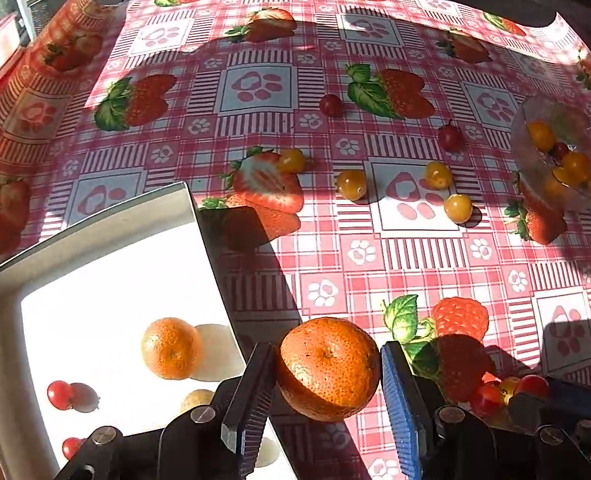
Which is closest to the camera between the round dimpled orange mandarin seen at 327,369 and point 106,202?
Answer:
round dimpled orange mandarin seen at 327,369
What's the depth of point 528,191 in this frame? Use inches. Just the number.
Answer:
10.4
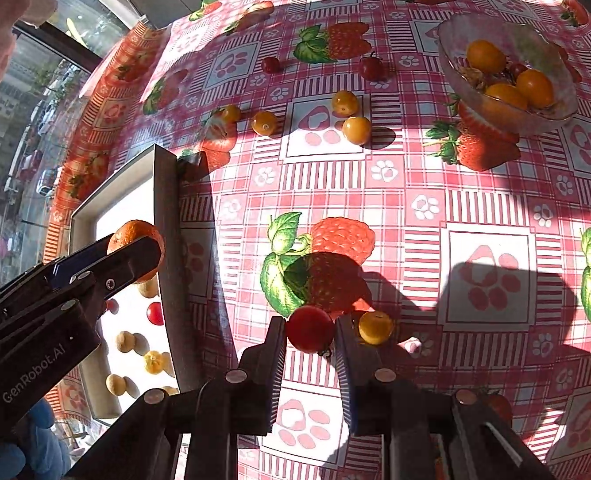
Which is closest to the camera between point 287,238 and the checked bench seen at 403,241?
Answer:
checked bench seen at 403,241
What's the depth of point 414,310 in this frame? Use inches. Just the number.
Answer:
6.5
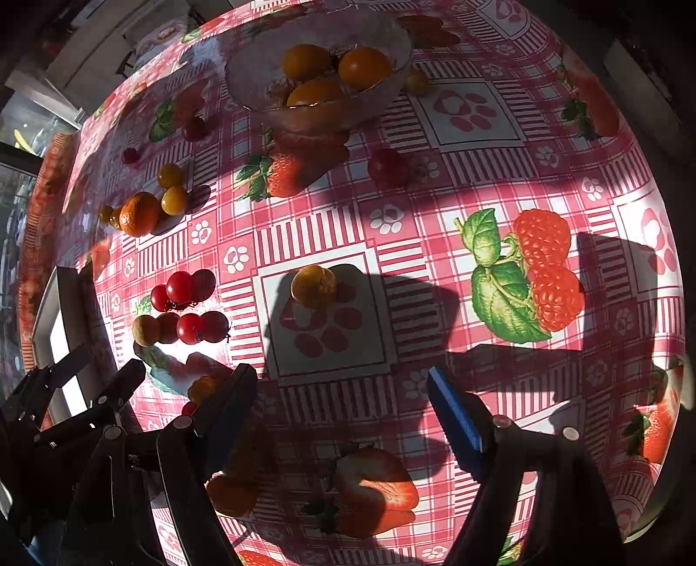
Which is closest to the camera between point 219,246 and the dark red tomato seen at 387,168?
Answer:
dark red tomato seen at 387,168
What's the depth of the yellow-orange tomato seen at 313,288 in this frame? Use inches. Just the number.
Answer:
5.3
